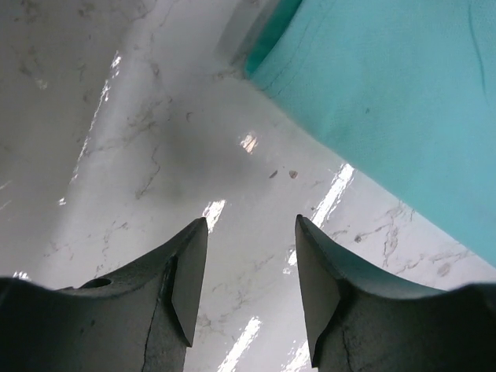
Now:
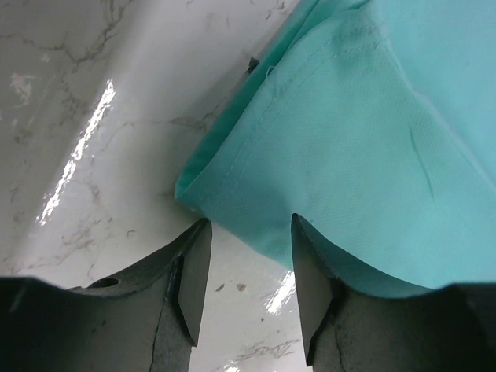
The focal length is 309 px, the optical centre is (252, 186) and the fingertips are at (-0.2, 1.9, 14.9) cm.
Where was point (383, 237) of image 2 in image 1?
[432, 130]
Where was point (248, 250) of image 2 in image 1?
[300, 136]
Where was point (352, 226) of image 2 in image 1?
[405, 118]
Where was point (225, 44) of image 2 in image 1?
out of view
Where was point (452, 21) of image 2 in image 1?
out of view
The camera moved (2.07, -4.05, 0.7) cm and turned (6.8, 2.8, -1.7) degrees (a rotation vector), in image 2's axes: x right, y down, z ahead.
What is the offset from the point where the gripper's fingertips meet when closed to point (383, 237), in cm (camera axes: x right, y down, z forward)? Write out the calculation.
In image 1: (432, 130)
Lens distortion: small
Corrected for the turn = (432, 130) rotated by (-6.8, -2.8, 1.7) degrees = (411, 173)
Parallax in y = 173 - 237 = -64 px
Pixels from centre = 173 - 186 = -13 px
Depth = (focal length · move down - pixels from centre · move ahead) / parallax = (309 · (-4.05) - (-13) · 0.7) / (-64) = (-1251.45 - (-9.1)) / (-64) = -1242.35 / (-64) = 19.4 cm
Right of the camera = (x - centre x) · depth / focal length = (383 - 252) · 19.4 / 309 = 8.2 cm
Down from the camera = (y - centre y) · depth / focal length = (237 - 186) · 19.4 / 309 = 3.2 cm
From the fingertips = (right, down, depth) - fingertips = (8.2, 3.2, 19.4) - (-0.2, 1.9, 14.9) = (8.4, 1.3, 4.5) cm
Between the fingers? no
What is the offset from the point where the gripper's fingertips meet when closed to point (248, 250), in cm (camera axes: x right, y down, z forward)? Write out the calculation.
In image 1: (300, 136)
Lens distortion: small
Corrected for the turn = (300, 136) rotated by (-6.8, -2.8, 1.7) degrees = (285, 174)
Parallax in y = 174 - 250 = -76 px
Pixels from centre = 174 - 186 = -12 px
Depth = (focal length · move down - pixels from centre · move ahead) / parallax = (309 · (-4.05) - (-12) · 0.7) / (-76) = (-1251.45 - (-8.4)) / (-76) = -1243.05 / (-76) = 16.4 cm
Right of the camera = (x - centre x) · depth / focal length = (248 - 252) · 16.4 / 309 = -0.2 cm
Down from the camera = (y - centre y) · depth / focal length = (250 - 186) · 16.4 / 309 = 3.4 cm
From the fingertips = (right, down, depth) - fingertips = (-0.2, 3.4, 16.4) - (-0.2, 1.9, 14.9) = (0.0, 1.5, 1.5) cm
Between the fingers? no
